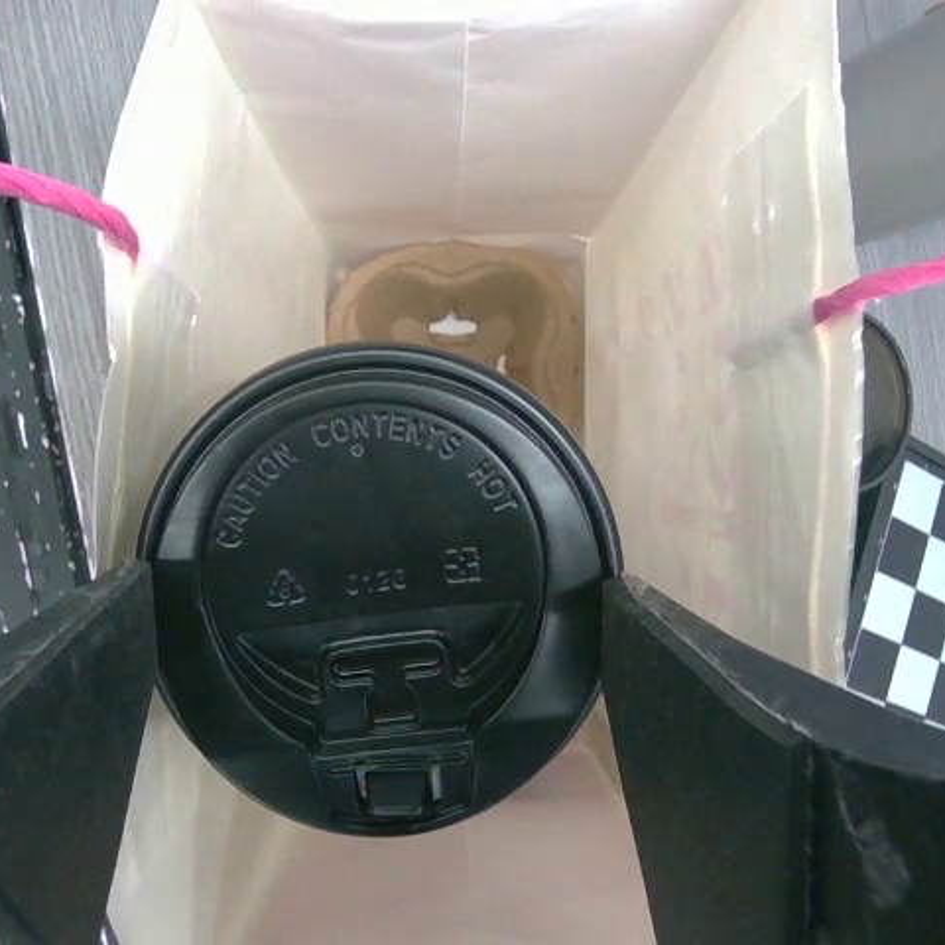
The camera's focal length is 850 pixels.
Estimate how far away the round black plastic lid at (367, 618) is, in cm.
14.2
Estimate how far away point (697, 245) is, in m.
0.212
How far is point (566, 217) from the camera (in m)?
0.301
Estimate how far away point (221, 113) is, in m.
0.204
